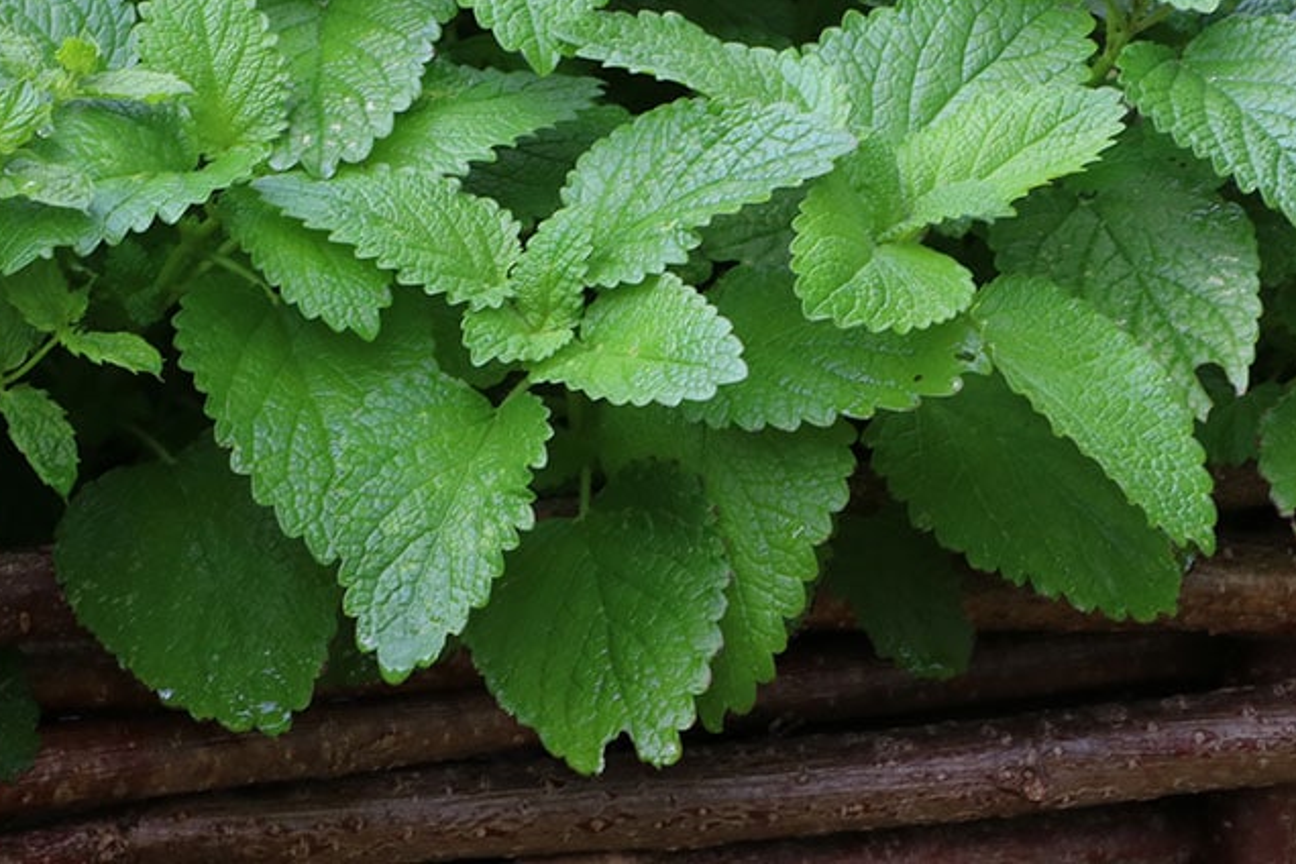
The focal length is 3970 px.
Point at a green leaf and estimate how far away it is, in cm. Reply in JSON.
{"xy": [369, 459], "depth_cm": 80.0}
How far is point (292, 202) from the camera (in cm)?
80.7
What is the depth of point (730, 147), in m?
0.820
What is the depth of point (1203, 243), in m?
0.862
